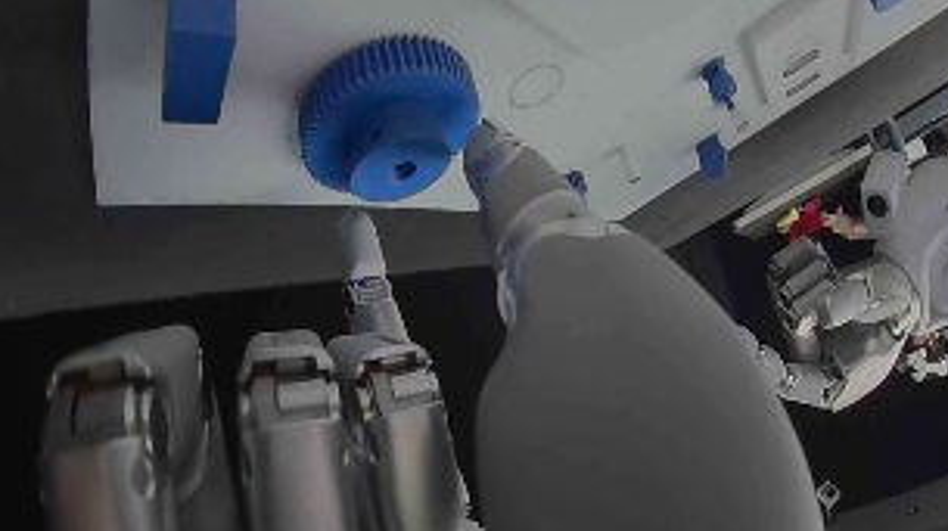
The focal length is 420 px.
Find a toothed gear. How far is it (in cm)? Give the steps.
Location: (390, 122)
Edges: (307, 161), (471, 79)
Size in the image = √((471 − 307)² + (161 − 79)²) = 183 px
True size ≈ 5.4 cm
Distance = focal length × true size / size in the image = 420 × 5.4 / 183 = 12.4 cm
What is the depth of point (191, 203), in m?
0.132
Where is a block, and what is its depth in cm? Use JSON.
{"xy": [200, 32], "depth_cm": 5.6}
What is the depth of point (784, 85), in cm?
20.0
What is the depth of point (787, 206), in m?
1.468
